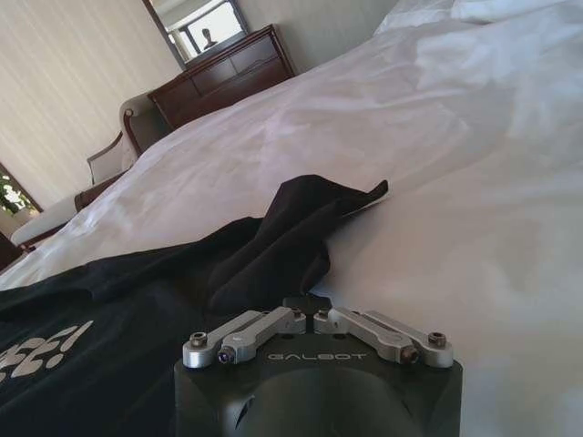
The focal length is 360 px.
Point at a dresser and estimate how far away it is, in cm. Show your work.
Location: (253, 64)
Edge pixels: (157, 108), (283, 49)
Size in the image = sqrt((283 - 157)**2 + (108 - 49)**2) = 139 px
Real size ~ 114.4 cm
Depth = focal length * real size / size in the image = 360 * 114.4 / 139 = 296.3 cm
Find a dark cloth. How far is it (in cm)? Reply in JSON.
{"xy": [94, 336], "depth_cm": 30.6}
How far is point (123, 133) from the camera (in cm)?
282.9
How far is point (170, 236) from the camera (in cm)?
46.9
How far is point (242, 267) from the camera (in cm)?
28.0
